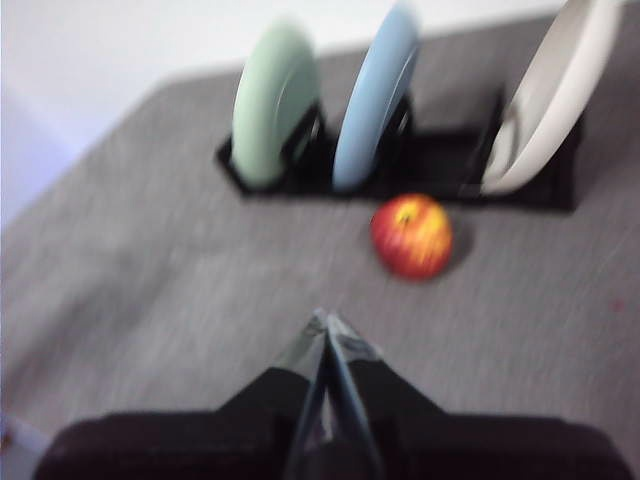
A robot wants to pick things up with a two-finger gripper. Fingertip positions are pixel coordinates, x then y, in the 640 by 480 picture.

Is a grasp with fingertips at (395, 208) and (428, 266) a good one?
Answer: No

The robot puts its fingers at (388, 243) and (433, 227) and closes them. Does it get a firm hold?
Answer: No

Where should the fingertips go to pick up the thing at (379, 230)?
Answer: [[365, 256], [461, 227]]

